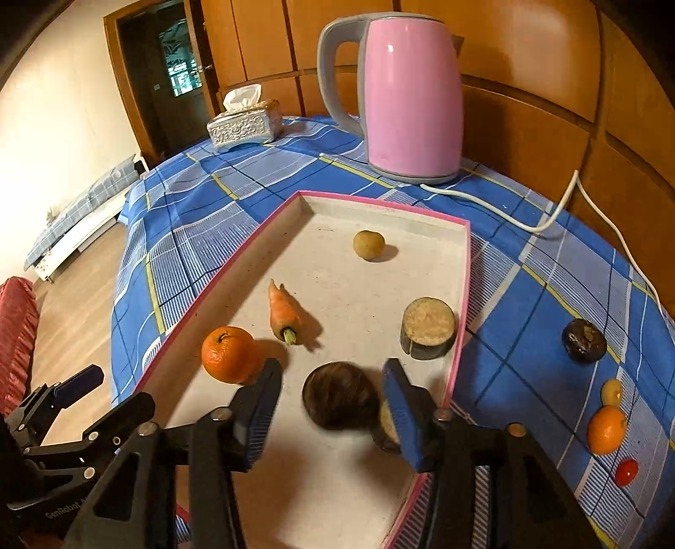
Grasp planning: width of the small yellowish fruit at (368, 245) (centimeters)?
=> 2.8 centimeters
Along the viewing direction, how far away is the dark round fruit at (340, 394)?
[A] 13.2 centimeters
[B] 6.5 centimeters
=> [A] 13.2 centimeters
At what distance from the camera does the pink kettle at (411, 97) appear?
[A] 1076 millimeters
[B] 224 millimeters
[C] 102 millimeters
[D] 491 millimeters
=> [B] 224 millimeters
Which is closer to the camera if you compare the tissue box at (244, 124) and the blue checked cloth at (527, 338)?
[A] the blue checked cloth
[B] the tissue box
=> [A] the blue checked cloth
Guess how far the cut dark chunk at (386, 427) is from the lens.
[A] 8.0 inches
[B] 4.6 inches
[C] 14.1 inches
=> [B] 4.6 inches
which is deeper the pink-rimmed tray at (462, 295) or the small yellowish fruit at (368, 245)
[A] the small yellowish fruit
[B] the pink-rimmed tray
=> [A] the small yellowish fruit
